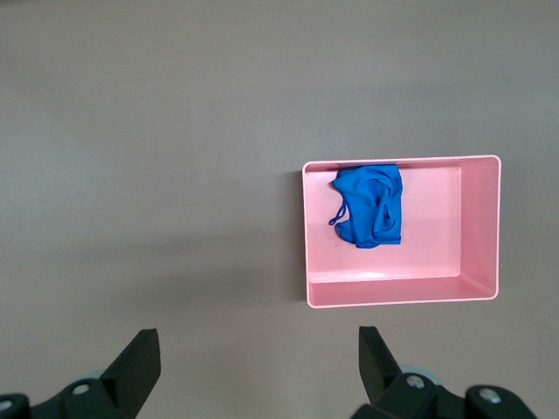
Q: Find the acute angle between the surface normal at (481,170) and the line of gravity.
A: 84°
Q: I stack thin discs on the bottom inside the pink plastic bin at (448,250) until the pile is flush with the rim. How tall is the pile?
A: 8.9 cm
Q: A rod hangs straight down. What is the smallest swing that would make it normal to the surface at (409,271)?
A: 1°
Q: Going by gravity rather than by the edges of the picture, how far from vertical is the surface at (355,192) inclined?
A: 56°
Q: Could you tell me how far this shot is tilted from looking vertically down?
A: 6°
